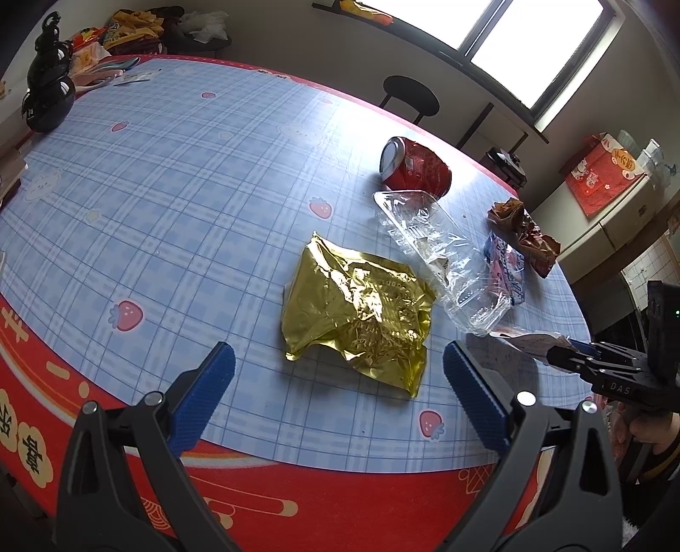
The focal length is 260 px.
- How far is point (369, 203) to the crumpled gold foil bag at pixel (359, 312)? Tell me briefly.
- Best guess: 0.161 m.
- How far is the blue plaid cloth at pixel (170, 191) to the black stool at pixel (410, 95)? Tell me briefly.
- Best guess: 0.989 m.
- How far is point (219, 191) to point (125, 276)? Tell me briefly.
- Best guess: 0.123 m.
